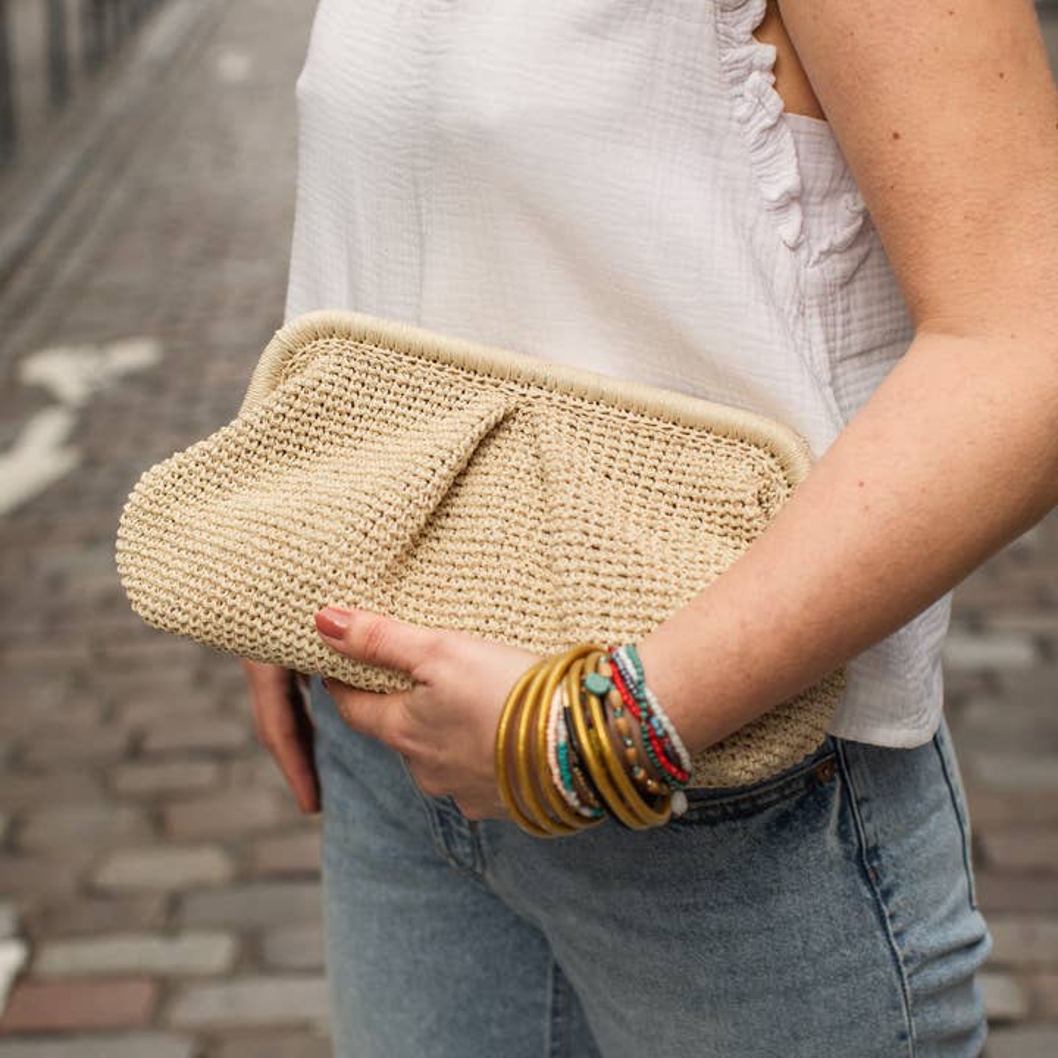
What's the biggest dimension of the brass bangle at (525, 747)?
0.066 m

